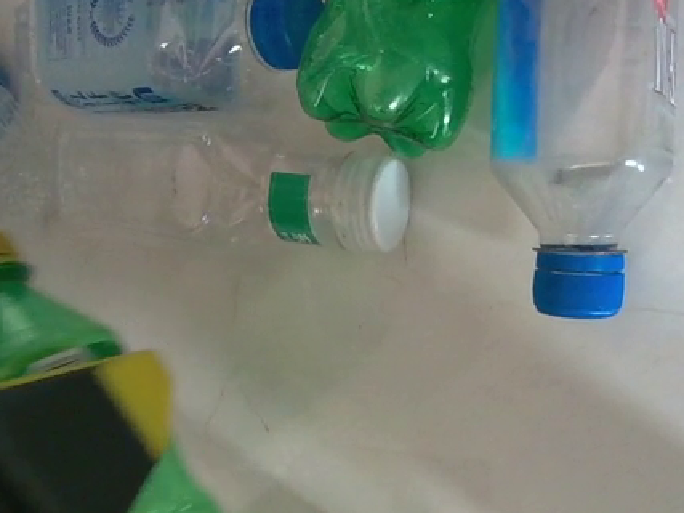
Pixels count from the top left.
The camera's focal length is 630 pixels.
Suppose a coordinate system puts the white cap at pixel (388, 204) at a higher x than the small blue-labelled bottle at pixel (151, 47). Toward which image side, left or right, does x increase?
right
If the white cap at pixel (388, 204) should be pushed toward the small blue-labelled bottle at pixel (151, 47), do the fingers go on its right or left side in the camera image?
right
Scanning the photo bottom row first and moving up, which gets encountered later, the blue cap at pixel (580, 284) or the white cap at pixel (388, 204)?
the white cap
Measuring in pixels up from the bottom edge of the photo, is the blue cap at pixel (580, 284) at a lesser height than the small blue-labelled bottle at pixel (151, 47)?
yes
